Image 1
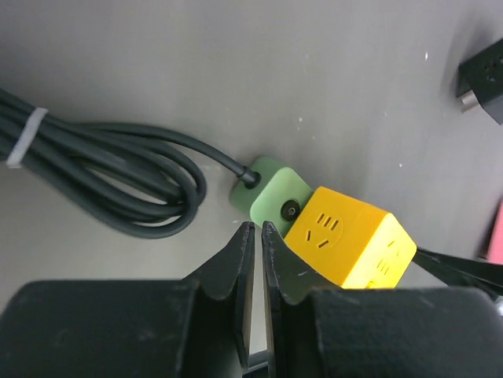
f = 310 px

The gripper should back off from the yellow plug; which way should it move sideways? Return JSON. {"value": "left"}
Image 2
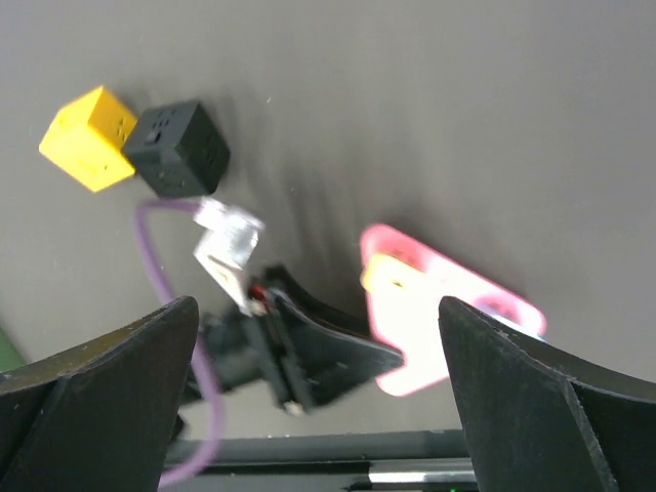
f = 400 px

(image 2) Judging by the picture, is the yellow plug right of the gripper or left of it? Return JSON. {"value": "left"}
